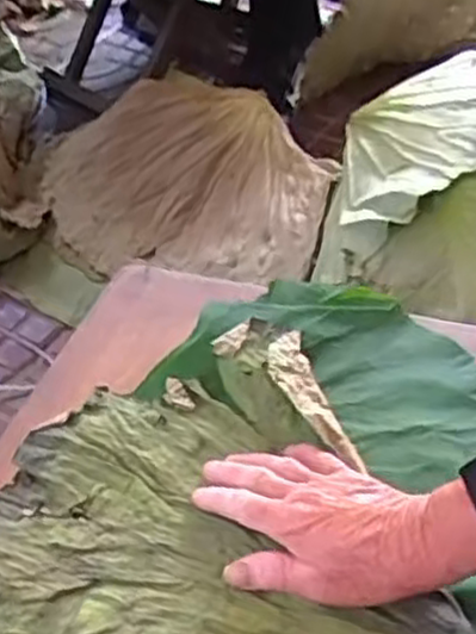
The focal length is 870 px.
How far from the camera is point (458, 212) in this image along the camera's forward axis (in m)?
0.917

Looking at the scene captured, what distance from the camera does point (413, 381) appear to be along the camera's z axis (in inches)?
24.56

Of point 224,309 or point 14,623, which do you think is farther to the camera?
point 224,309

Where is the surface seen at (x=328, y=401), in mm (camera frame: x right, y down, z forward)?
(62, 58, 601)

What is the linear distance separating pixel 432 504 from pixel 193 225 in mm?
722

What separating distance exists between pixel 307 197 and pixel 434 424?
1.944ft

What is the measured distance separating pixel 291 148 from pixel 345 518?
29.71 inches

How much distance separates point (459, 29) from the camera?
1501mm

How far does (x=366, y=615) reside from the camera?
1.549 ft

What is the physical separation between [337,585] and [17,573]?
0.183m

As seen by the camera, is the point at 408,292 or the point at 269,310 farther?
the point at 408,292

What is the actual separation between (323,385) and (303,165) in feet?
1.908

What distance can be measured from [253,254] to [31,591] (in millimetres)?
663

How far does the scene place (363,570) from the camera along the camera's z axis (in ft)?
1.487

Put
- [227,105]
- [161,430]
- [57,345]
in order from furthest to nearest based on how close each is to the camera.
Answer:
[227,105], [57,345], [161,430]

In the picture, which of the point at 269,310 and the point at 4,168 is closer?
the point at 269,310

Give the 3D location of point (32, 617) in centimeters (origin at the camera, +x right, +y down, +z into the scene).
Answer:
(-11.5, 16.9, 46.5)

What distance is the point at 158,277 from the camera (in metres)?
0.716

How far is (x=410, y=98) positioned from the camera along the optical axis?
42.60 inches

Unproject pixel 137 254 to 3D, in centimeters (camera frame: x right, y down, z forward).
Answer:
(-12.7, -7.7, 110.3)

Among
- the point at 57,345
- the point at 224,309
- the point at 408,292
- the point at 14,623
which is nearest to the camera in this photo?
the point at 14,623

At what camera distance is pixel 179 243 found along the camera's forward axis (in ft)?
3.654

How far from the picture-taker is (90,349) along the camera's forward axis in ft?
2.160
